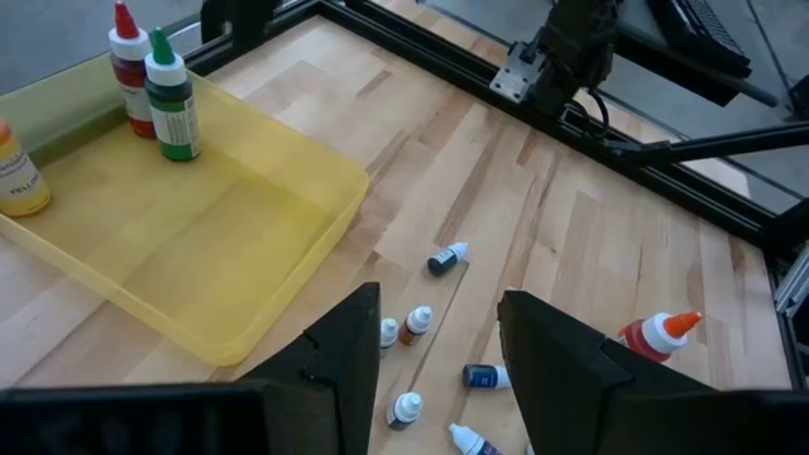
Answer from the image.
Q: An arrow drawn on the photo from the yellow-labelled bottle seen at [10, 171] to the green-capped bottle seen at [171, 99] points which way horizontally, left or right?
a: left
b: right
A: b: right
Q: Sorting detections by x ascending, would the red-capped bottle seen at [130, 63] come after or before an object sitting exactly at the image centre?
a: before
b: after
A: a: before
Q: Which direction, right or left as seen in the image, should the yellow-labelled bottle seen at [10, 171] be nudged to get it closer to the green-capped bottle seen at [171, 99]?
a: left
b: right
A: b: right
